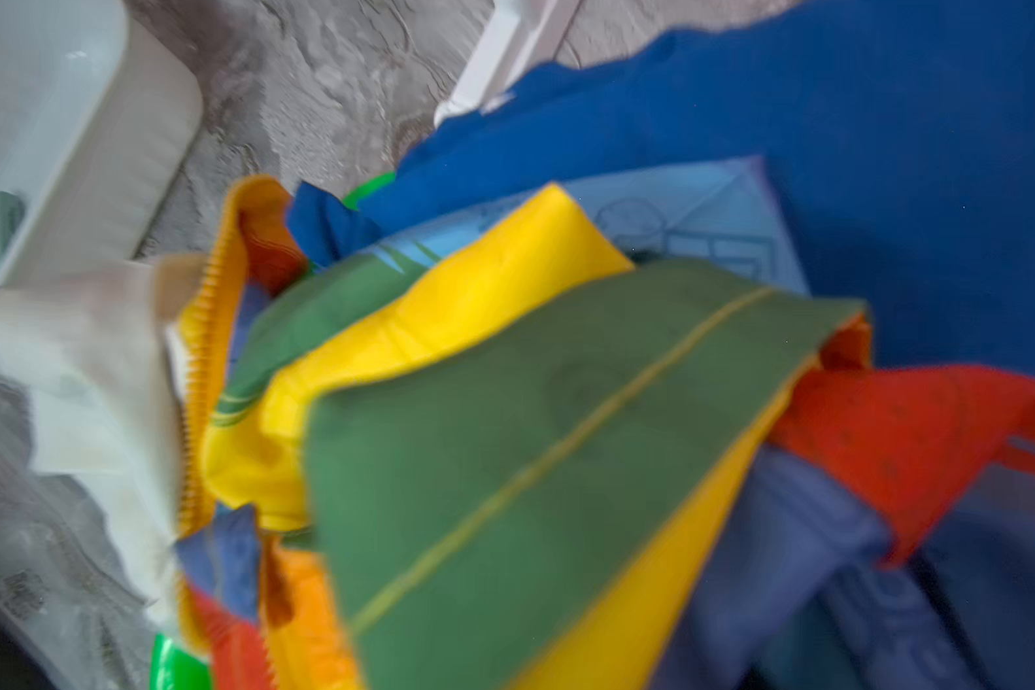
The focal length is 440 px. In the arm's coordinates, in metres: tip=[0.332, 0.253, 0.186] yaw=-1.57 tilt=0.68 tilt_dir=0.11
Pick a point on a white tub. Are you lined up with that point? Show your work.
White tub: at (75, 150)
Where the gripper would land if lowered vertically: (611, 509)
Gap right in the picture ≈ -0.316 m
Gap up in the picture ≈ 0.190 m
Picture right, in the arm's axes = (cos(yaw), sin(yaw)) = (cos(-1.57), sin(-1.57)) = (0.001, -1.000)
Picture up, in the arm's axes = (-sin(yaw), cos(yaw)) = (1.000, 0.001)
Move = gap right × picture right + gap up × picture up = -0.316 × (0.001, -1.000) + 0.190 × (1.000, 0.001) = (0.190, 0.316) m
Target = tip + move = (0.332, 0.253) + (0.190, 0.316) = (0.522, 0.569) m
Distance to move = √(0.190² + 0.316²) = 0.369 m
Lined up (within 0.02 m)? 0.369 ≥ 0.02, so no
